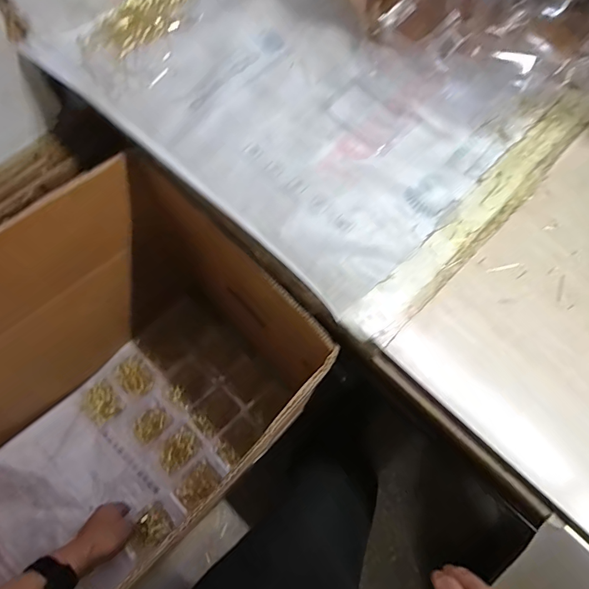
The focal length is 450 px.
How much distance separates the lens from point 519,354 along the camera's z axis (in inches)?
15.41

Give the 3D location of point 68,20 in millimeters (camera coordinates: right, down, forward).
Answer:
(-256, -311, 504)

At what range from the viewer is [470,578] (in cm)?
32.8

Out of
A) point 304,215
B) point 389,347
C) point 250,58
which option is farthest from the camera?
point 250,58

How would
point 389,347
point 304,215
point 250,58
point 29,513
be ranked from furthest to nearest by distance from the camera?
point 29,513 > point 250,58 > point 304,215 > point 389,347

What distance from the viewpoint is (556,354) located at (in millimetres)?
392

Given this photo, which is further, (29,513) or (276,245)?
(29,513)

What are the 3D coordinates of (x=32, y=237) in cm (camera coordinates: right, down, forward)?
(-28.9, -6.3, 49.1)

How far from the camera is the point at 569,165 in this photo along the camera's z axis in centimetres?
46.6

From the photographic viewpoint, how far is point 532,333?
1.307ft

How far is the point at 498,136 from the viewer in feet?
1.565

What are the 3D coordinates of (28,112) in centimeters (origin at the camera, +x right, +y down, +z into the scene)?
(-32.5, -22.2, 54.4)

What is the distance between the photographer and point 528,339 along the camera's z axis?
0.397m

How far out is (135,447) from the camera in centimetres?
76.6

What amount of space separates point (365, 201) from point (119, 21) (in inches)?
14.48

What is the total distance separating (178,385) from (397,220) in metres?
0.523

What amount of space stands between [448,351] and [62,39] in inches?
21.16

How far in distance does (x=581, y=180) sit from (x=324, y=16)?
1.115 ft

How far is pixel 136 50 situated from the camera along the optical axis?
0.511 m

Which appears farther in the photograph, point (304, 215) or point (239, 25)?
point (239, 25)

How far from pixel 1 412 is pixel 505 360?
0.702 meters

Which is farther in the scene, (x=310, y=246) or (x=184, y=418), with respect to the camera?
(x=184, y=418)

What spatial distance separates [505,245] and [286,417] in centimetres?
26.6
